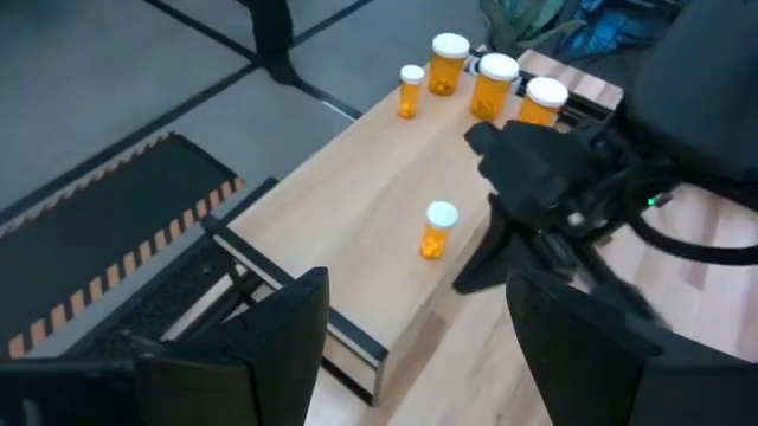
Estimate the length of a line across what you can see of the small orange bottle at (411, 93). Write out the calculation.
Real size ≈ 6.3 cm
Endpoints: (410, 118), (413, 66)
Size in the image = √((413 − 410)² + (118 − 66)²) = 52 px
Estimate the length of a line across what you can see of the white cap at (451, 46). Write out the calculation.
Real size ≈ 4.6 cm
Endpoints: (432, 46), (469, 46)
Size in the image = 469 − 432 = 37 px
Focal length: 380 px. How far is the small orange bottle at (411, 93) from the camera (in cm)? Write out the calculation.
Depth = focal length × real size / size in the image = 380 × 6.3 / 52 = 46.0 cm
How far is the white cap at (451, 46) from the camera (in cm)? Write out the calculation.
Depth = focal length × real size / size in the image = 380 × 4.6 / 37 = 47.2 cm
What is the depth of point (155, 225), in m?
1.480
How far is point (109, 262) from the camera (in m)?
1.378
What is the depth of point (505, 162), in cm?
20.4
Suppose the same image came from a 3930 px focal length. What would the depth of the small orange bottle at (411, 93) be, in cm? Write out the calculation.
Depth = focal length × real size / size in the image = 3930 × 6.3 / 52 = 476.1 cm
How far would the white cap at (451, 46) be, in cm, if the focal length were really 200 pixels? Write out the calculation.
Depth = focal length × real size / size in the image = 200 × 4.6 / 37 = 24.9 cm
